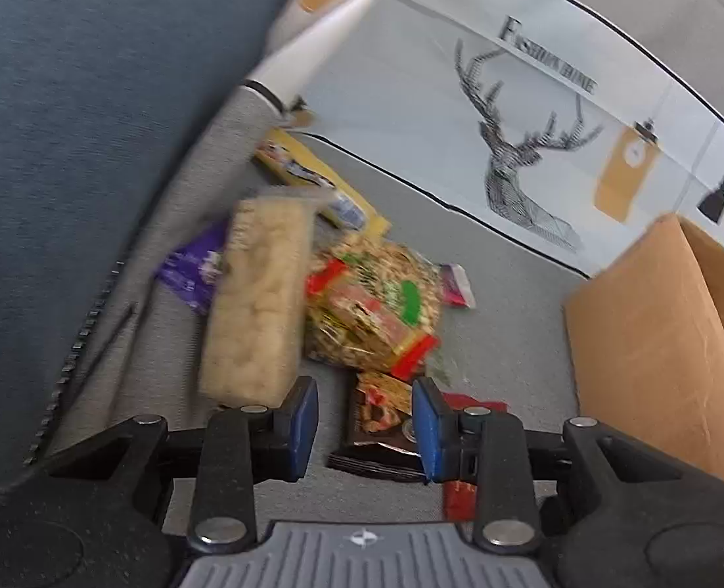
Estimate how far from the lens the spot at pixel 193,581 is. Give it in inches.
2.0 inches

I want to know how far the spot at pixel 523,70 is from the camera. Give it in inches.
18.2 inches

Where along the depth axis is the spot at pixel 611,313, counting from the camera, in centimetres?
34.1 centimetres

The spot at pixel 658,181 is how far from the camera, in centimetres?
52.1 centimetres

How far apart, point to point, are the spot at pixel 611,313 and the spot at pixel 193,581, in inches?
14.1 inches

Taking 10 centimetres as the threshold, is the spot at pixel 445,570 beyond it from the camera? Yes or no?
no

